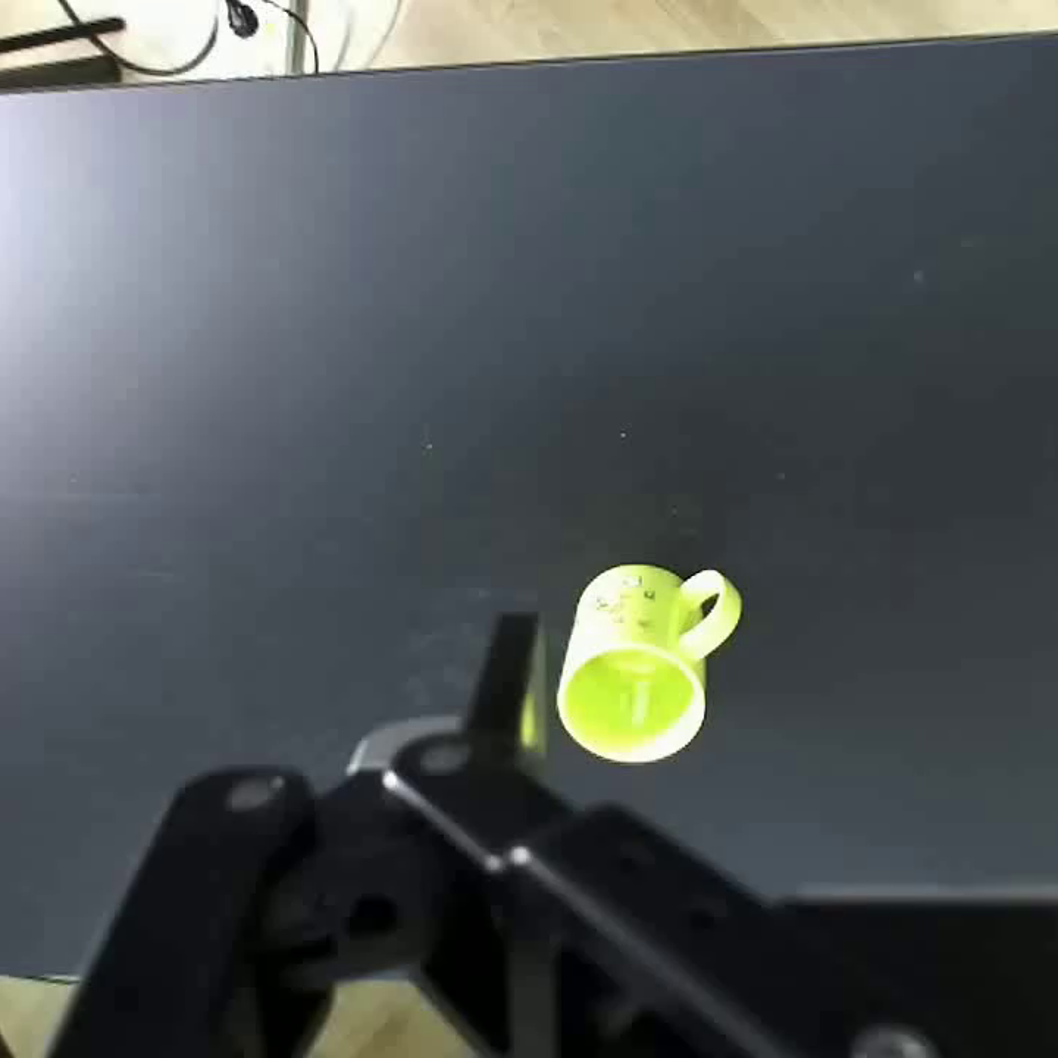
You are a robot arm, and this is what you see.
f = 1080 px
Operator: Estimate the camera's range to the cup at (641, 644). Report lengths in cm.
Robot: 61.6 centimeters
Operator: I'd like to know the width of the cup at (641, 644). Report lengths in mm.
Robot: 87 millimeters
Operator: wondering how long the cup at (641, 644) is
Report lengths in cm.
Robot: 12.5 centimeters
